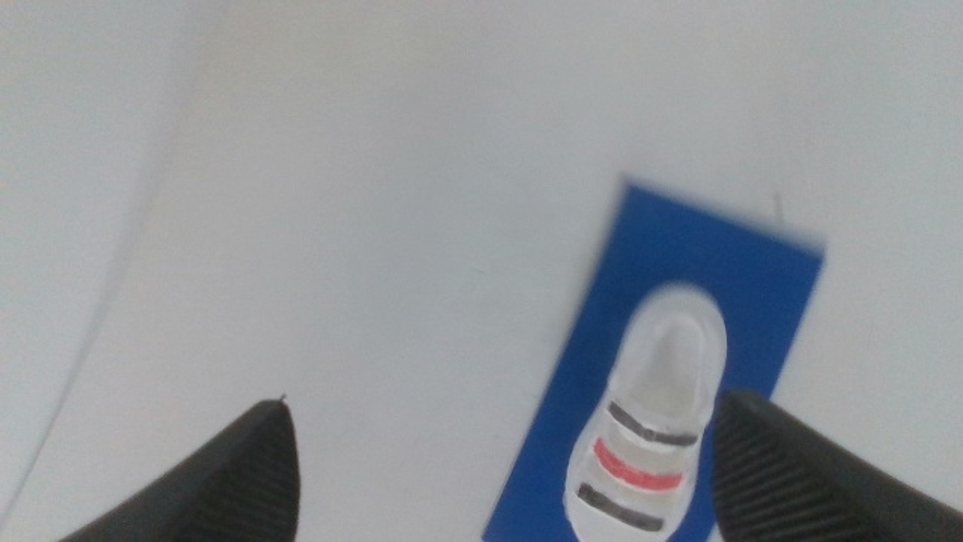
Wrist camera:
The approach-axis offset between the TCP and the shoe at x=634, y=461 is 6.8 inches.
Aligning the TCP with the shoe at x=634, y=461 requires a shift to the right.
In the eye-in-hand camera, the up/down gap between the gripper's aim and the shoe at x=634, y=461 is 5.4 inches down.
